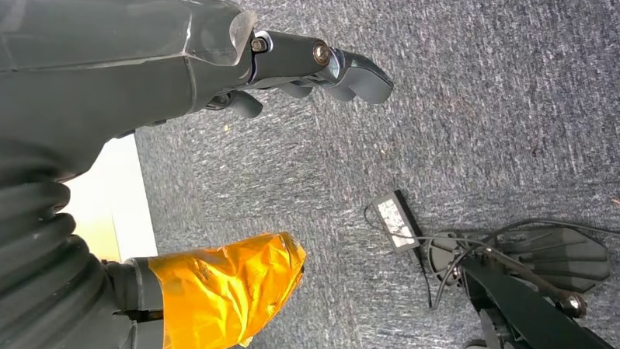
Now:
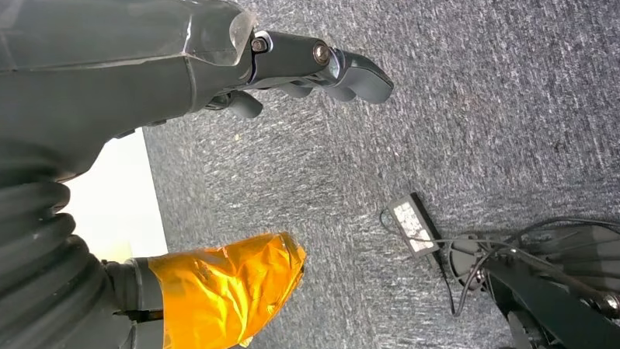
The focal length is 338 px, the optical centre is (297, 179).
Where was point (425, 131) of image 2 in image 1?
[411, 131]
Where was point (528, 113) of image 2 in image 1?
[510, 117]
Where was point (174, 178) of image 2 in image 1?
[162, 166]
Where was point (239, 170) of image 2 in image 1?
[228, 161]
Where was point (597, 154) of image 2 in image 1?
[571, 160]
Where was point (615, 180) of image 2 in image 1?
[586, 186]
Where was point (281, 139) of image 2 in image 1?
[270, 132]
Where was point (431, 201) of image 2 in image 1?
[414, 199]
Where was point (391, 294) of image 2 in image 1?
[373, 287]
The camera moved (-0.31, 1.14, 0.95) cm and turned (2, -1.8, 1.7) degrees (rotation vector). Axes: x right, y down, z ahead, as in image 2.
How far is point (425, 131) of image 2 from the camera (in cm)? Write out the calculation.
Same point in image 1: (411, 131)
Lens distortion: small
Corrected for the turn = (411, 131) rotated by (-2, 1.8, -1.7) degrees = (421, 139)
Shift in y = 139 - 131 = 8 px, too small to triangulate
Estimated depth: about 58.4 cm
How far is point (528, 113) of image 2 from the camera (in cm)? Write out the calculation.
Same point in image 1: (510, 117)
Lens distortion: small
Corrected for the turn = (510, 117) rotated by (-2, 1.8, -1.7) degrees = (522, 121)
Shift in y = 121 - 113 = 8 px, too small to triangulate
Estimated depth: about 48.3 cm
